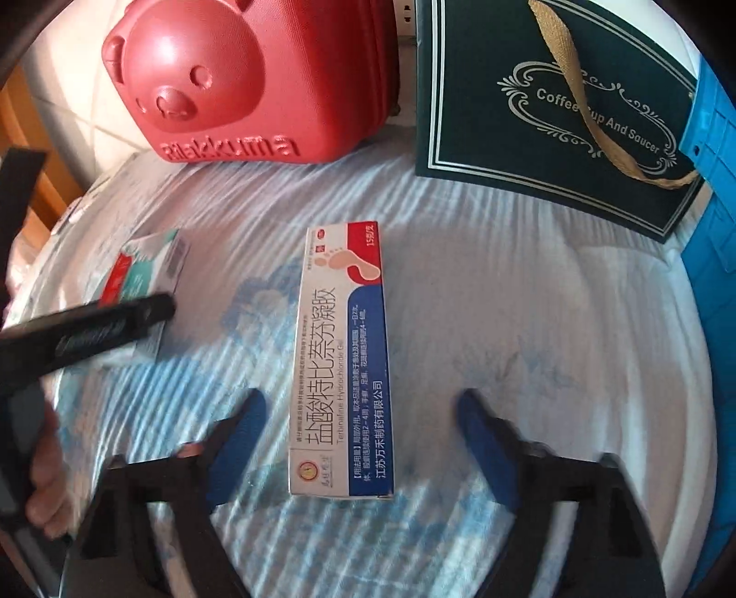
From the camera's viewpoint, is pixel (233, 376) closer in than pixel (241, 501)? no
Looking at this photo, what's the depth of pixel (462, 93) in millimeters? roughly 132 mm
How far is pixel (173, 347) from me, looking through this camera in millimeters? roughly 141 mm
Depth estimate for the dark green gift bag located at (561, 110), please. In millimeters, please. roughly 111 mm
